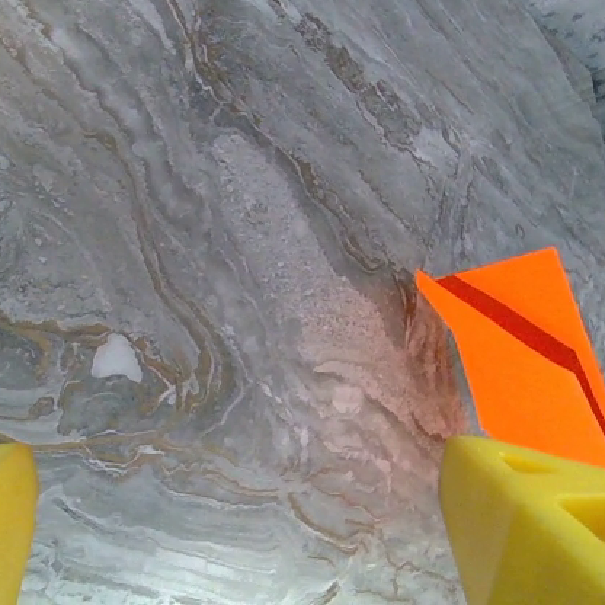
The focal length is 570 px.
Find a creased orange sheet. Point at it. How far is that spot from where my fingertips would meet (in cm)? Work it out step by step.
Where the fingertips would meet: pixel (234, 471), depth ≈ 9.3 cm
Creased orange sheet: pixel (541, 394), depth ≈ 28.0 cm
Forward = object depth − fingertip depth = 28.0 − 9.3 = 18.7 cm
Right of the fingertips ≈ 15.4 cm
Down from the fingertips ≈ 3.3 cm
Straight-line distance = √(forward² + right² + down²) = √(18.7² + 15.4² + 3.3²) = 24.4 cm
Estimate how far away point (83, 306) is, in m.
0.22
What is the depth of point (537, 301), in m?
0.28
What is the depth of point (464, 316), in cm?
30.3
